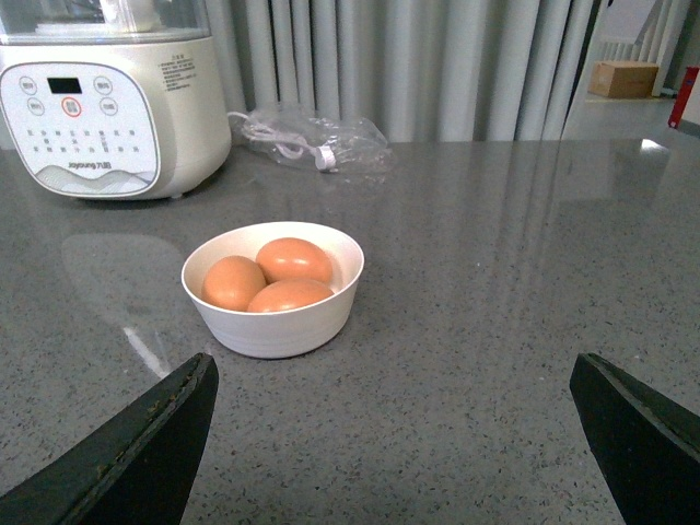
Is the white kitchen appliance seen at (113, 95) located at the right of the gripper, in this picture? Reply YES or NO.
NO
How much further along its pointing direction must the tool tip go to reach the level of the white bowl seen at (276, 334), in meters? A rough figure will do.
0.12
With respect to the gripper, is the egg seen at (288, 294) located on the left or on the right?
left
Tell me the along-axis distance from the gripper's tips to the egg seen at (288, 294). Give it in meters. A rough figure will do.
0.14
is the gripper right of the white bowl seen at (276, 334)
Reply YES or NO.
YES
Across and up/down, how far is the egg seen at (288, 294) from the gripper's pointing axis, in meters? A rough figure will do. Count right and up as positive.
(-0.05, -0.07)
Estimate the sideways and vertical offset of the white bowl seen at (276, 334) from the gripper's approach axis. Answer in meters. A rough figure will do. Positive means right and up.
(-0.05, -0.09)
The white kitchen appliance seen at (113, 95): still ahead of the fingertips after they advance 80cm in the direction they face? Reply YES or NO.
NO
